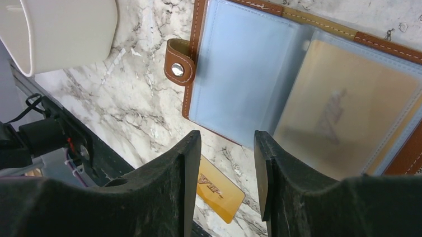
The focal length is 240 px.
<question>How far should the end effector advance along its axis to be level with the orange card at (220, 192)?</question>
<answer>0.006 meters.</answer>
<question>So if I just push forward from here, do I pass within 0.01 meters of the open wallet at (246, 76)?</question>
<answer>Nope.</answer>
<question>What advance is still needed to bring the fingertips level with the open wallet at (246, 76)?</question>
<answer>0.033 meters.</answer>
<question>Left or right: which way must the jaws travel to line up with the orange card at (220, 192)?</question>
<answer>Left.</answer>
